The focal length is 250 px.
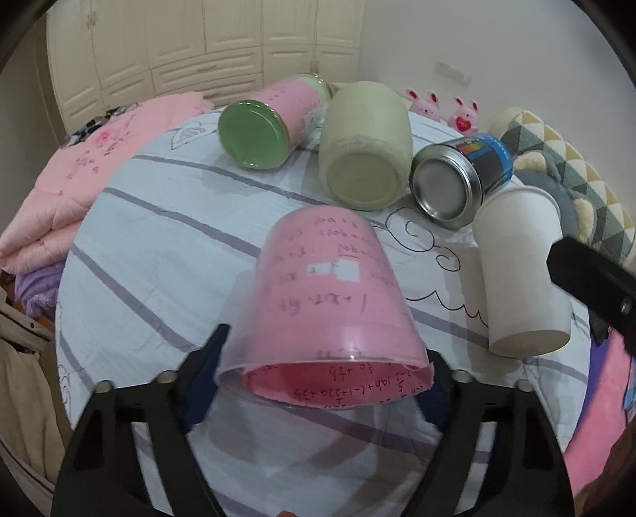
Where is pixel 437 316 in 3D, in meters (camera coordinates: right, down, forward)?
(0.070, 0.031, 0.123)

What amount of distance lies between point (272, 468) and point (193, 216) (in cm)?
16.1

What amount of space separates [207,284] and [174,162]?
0.509 ft

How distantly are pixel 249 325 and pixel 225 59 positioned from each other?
1871 millimetres

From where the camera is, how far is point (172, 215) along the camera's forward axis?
6.23 inches

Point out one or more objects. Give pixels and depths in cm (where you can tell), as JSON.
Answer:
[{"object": "pink quilt", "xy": [80, 171]}, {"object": "blue-black tin can", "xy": [461, 175], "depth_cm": 13.2}, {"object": "pink-green glass jar", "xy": [270, 123]}, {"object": "pale green cup", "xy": [364, 147], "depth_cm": 13.4}, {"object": "striped sheet", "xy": [159, 247], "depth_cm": 14.0}]

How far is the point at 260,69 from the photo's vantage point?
1.326 m

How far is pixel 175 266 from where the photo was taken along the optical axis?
13.3cm

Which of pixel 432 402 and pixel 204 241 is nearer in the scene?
pixel 432 402

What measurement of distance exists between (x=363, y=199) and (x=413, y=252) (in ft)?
0.162

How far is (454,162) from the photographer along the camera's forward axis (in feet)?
0.433

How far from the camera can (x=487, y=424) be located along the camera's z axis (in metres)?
0.083

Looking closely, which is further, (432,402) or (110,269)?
(110,269)

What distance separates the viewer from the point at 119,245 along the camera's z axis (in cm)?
13.8

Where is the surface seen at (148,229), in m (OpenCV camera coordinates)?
(-0.120, -0.023, 0.149)

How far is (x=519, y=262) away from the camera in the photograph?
0.092 meters

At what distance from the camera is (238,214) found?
0.533 ft

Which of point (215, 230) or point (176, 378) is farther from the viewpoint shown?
point (215, 230)
